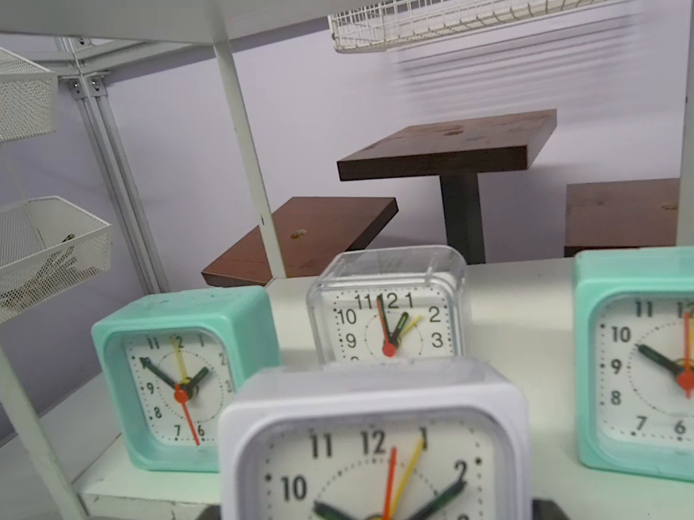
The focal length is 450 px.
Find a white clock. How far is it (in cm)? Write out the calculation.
Location: (382, 295)
Endpoints: (309, 311), (461, 299)
Apparent size = √((461 − 309)² + (311 − 299)²) = 152 px
Physical size ≈ 6.1 cm
Depth = focal length × physical size / apparent size = 450 × 6.1 / 152 = 18.1 cm
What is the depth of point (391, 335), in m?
0.177
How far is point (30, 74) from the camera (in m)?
0.474
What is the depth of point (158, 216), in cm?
76.2
